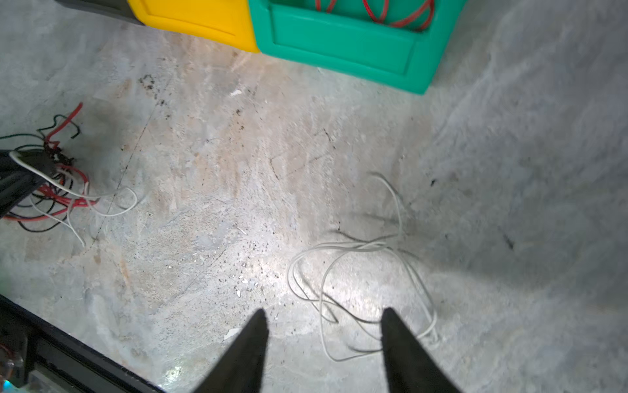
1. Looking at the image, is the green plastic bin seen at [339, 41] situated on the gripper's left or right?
right
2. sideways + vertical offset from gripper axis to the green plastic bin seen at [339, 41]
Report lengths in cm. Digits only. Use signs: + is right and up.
(1.2, 10.4)
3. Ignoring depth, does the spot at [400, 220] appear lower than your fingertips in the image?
no
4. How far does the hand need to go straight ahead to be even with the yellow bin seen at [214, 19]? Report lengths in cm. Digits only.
13.6
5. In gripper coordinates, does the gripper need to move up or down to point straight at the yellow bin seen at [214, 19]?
up
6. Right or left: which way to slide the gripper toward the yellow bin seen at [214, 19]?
left
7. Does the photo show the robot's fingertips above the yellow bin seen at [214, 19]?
no
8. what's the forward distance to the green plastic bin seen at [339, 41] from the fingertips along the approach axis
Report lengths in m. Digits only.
0.097
